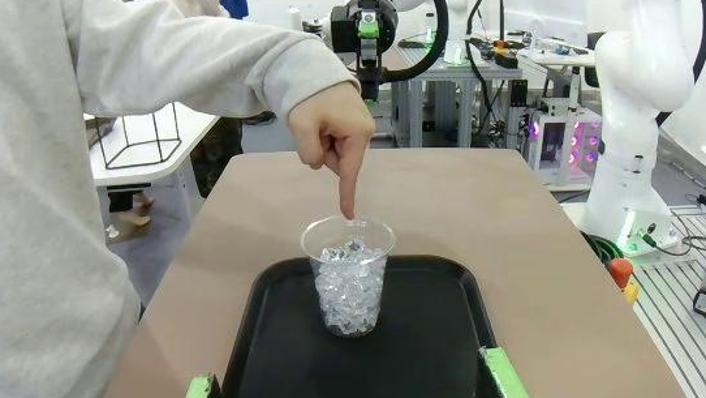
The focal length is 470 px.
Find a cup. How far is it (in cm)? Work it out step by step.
Location: (354, 304)
Edge pixels: (347, 219), (347, 337)
Size in the image = 337 − 219 = 118 px
Actual size ≈ 12.2 cm
Distance = focal length × actual size ÷ size in the image = 470 × 12.2 ÷ 118 = 48.6 cm
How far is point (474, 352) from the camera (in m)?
0.464
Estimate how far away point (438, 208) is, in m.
0.728
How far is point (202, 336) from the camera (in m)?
0.494
